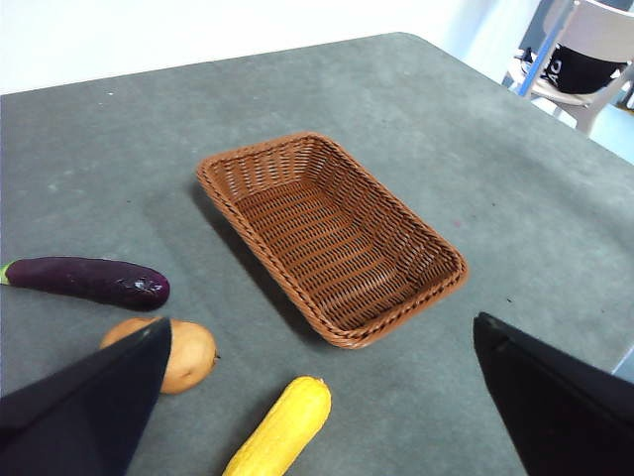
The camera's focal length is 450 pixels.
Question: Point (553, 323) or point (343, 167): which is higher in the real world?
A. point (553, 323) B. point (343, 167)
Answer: B

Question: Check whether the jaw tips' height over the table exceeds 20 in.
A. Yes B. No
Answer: B

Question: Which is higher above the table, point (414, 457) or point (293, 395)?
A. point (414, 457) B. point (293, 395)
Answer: B

